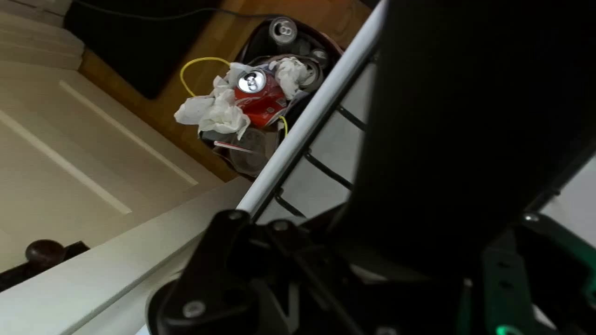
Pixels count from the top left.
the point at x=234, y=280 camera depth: 0.097 meters
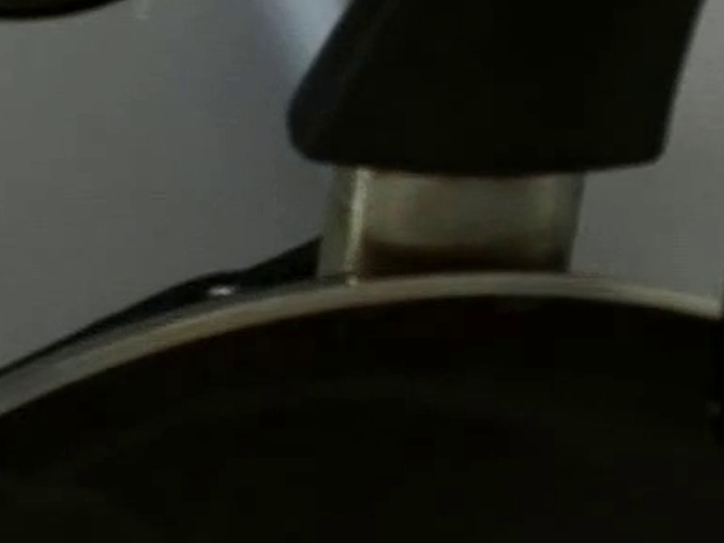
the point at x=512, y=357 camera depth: 0.181 meters
